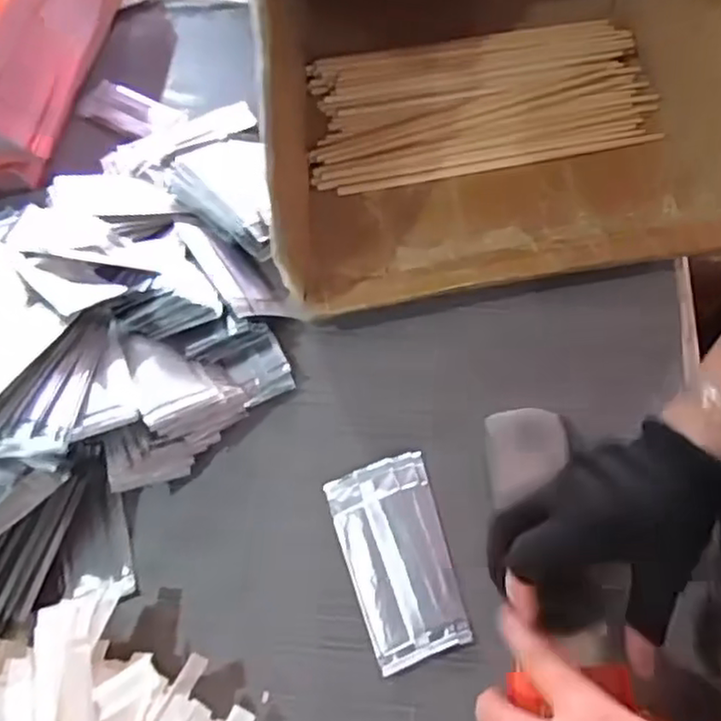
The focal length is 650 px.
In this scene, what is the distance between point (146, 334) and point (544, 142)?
0.368 metres

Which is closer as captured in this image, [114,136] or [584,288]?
[584,288]

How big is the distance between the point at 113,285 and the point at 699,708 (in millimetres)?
473

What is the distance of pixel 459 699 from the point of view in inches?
15.76

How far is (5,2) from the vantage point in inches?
22.71

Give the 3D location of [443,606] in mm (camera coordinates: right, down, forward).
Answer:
(54, 151, 422)

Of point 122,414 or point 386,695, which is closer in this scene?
point 386,695

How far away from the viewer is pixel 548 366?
0.490 metres

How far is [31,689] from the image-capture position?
1.317ft

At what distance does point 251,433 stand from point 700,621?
12.74 inches

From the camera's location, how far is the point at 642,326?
49.8 cm

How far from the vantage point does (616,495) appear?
1.115 feet

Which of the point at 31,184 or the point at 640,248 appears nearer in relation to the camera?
the point at 640,248

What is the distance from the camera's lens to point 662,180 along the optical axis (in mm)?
520

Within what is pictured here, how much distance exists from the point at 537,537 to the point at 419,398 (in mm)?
169

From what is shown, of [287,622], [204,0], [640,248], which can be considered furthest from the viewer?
[204,0]

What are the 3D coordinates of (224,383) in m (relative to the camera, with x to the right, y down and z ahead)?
(-0.097, 0.015, 0.506)

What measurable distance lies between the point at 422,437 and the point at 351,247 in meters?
0.167

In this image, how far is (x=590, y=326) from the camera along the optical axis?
50.4 centimetres

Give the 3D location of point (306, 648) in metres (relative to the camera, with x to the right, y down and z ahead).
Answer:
(-0.029, 0.175, 0.431)

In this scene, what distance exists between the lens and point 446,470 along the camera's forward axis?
1.525 feet

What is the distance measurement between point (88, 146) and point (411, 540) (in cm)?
49.2

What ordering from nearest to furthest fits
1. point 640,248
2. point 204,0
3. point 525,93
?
point 640,248 < point 525,93 < point 204,0
